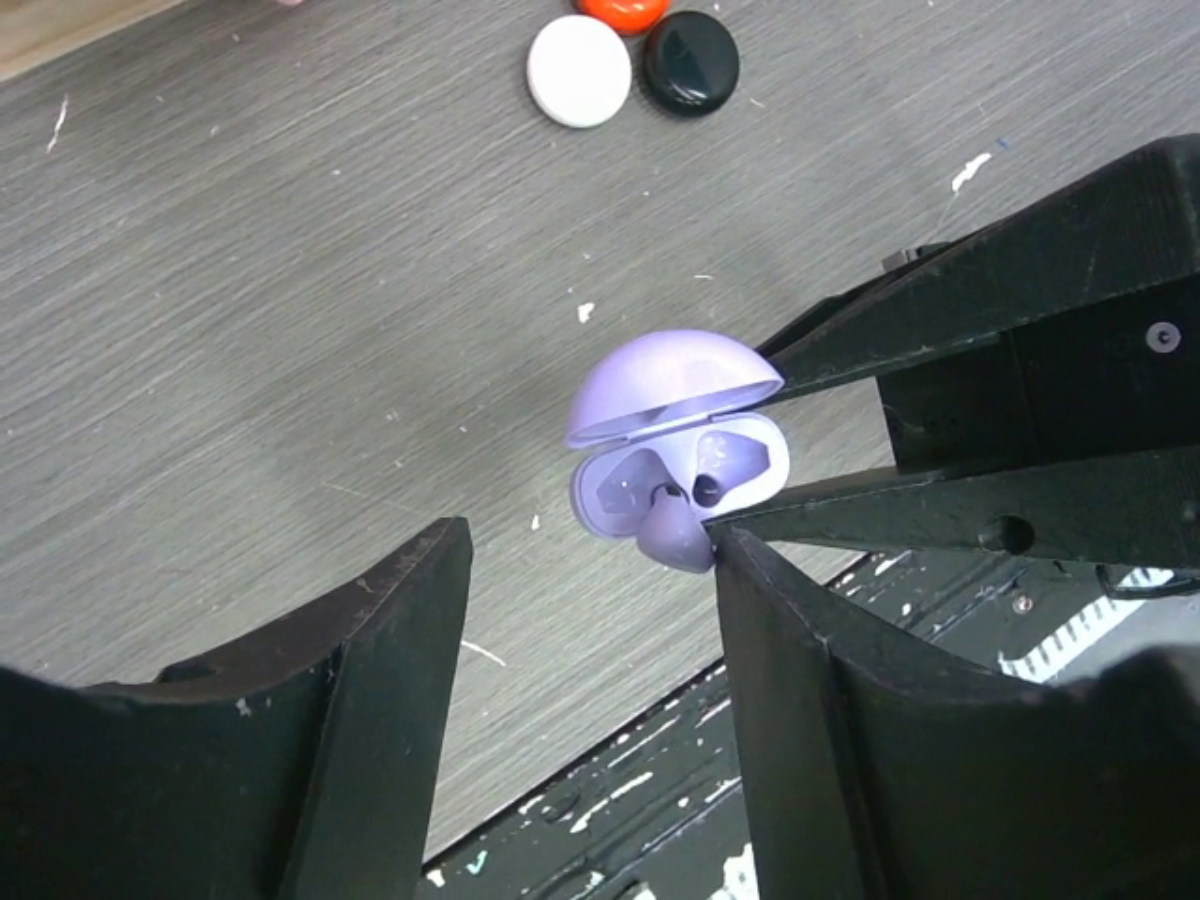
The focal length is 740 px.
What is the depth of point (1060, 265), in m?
0.129
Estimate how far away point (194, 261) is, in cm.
32.4
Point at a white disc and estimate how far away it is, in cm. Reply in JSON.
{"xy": [582, 74], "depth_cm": 34.2}
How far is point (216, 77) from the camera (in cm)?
32.3
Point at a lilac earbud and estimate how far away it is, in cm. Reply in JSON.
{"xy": [672, 535], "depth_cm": 14.9}
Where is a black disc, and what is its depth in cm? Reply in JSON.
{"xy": [689, 57], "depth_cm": 35.0}
